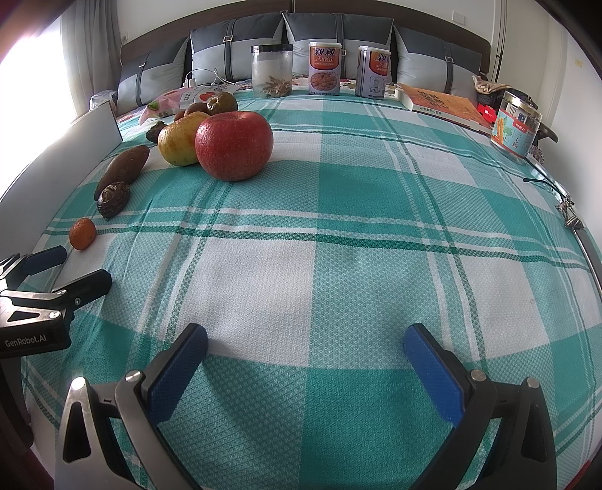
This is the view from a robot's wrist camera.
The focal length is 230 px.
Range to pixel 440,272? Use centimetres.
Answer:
12.9 centimetres
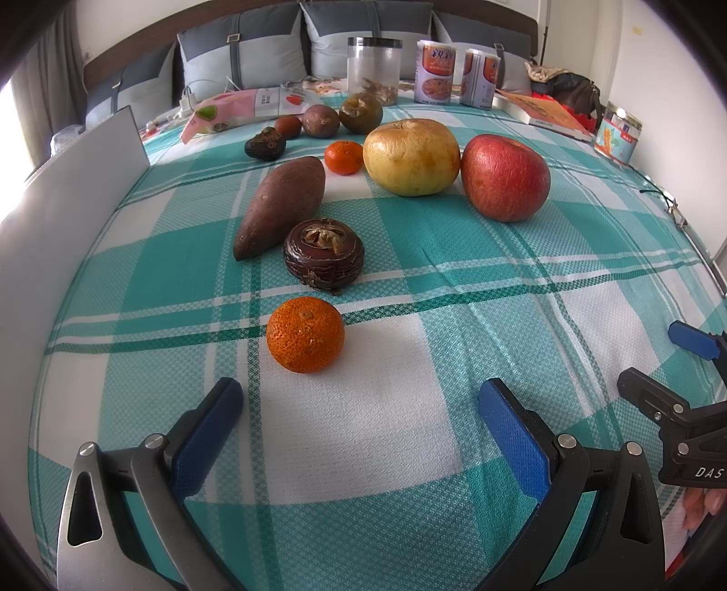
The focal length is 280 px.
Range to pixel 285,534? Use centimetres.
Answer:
7.4 centimetres
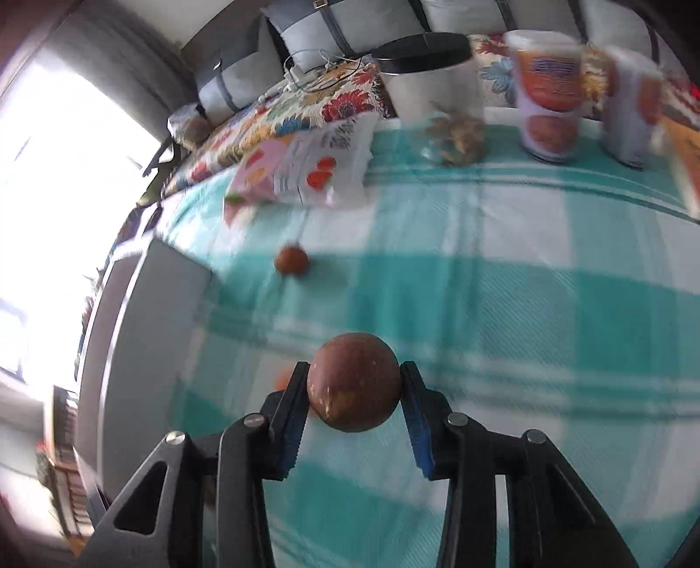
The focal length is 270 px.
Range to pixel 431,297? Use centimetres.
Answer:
19.3 centimetres
